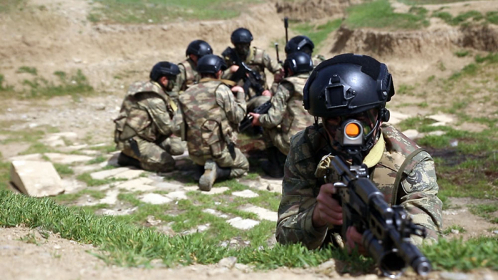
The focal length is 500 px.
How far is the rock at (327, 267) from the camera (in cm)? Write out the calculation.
Opposite edges: (317, 266), (335, 266)
Physical span ≈ 10.1 cm
Span in the image = 335 - 317 = 18 px
Depth = focal length * physical span / span in the image = 500 * 10.1 / 18 = 280.6 cm
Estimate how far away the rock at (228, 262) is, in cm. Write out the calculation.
Opposite edges: (218, 262), (236, 262)
Physical span ≈ 11.6 cm
Span in the image = 236 - 218 = 18 px
Depth = focal length * physical span / span in the image = 500 * 11.6 / 18 = 322.2 cm
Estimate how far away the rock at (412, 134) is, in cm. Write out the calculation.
Opposite edges: (402, 132), (419, 132)
Physical span ≈ 35.5 cm
Span in the image = 419 - 402 = 17 px
Depth = focal length * physical span / span in the image = 500 * 35.5 / 17 = 1044.1 cm
